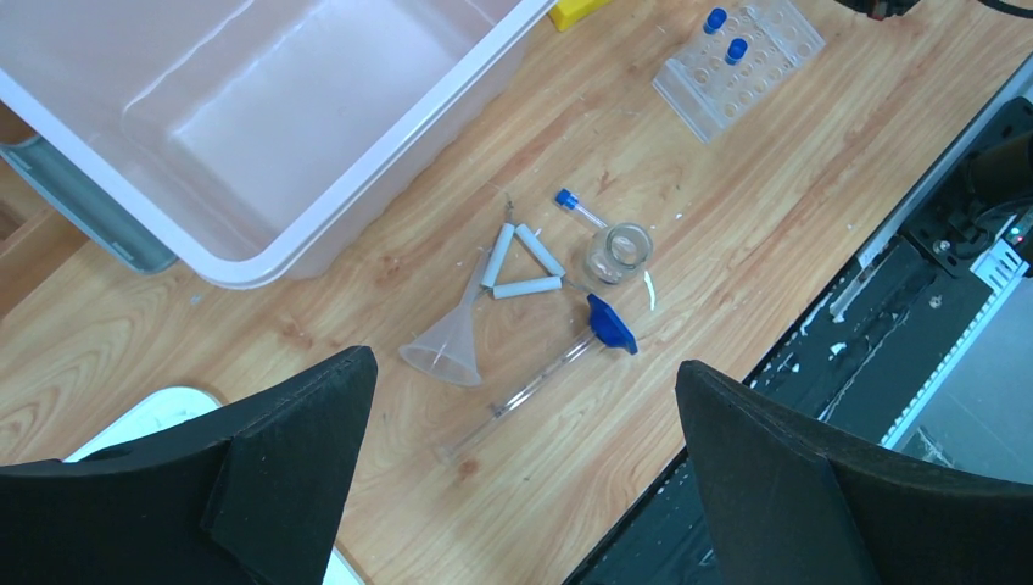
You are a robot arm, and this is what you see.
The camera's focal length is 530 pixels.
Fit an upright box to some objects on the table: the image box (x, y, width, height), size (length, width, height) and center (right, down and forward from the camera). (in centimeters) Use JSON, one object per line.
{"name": "clear plastic funnel", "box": [400, 254, 87, 132], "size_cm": [9.9, 5.8, 5.4], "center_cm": [-3.3, 2.5, 39.8]}
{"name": "small glass jar", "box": [585, 223, 68, 62], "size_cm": [4.2, 3.9, 7.8], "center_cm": [6.9, -2.5, 40.3]}

